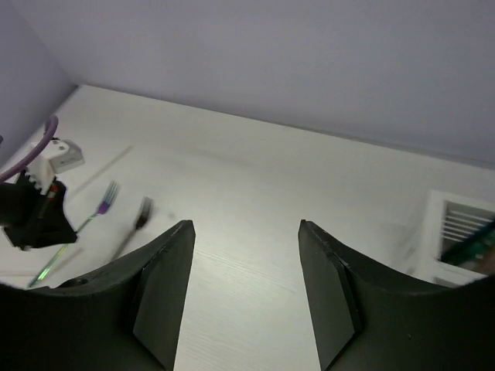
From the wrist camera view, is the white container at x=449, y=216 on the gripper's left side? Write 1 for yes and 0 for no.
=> 0
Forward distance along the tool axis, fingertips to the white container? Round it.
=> 12 cm.
